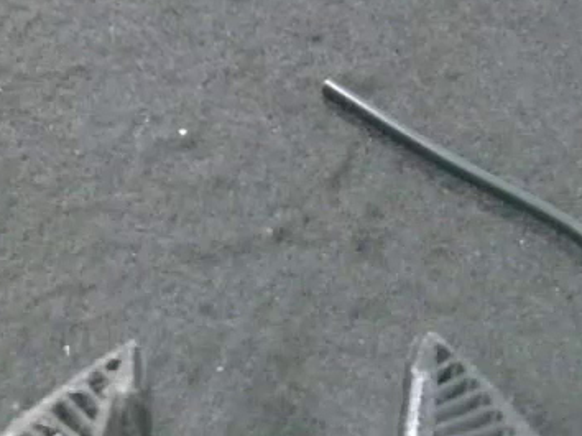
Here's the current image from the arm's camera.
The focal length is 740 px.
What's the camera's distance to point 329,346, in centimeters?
16.0 centimeters
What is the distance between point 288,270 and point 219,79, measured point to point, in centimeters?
5.1 centimeters
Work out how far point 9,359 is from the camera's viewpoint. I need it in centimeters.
15.1 centimeters
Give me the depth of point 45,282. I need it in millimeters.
158 millimeters
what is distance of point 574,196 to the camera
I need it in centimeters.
18.1 centimeters
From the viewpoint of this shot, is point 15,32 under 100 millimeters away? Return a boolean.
false
